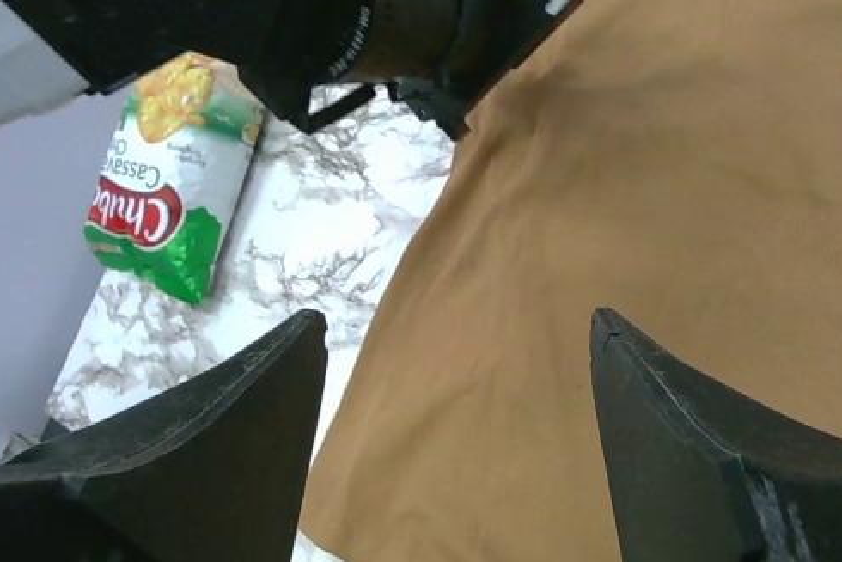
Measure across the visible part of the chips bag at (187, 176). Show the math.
Actual span ~ 12.0 cm
Opposite edges: (108, 151), (239, 193)
Span in the image = sqrt((239 - 108)**2 + (193 - 151)**2) = 138 px
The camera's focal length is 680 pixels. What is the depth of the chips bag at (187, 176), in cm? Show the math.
Distance from the camera = focal length * actual span / span in the image = 680 * 12.0 / 138 = 59.1 cm
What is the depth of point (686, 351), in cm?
33.1
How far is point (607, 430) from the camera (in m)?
0.128
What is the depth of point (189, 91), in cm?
57.1
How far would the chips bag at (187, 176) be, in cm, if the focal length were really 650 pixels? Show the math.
Distance from the camera = focal length * actual span / span in the image = 650 * 12.0 / 138 = 56.5 cm
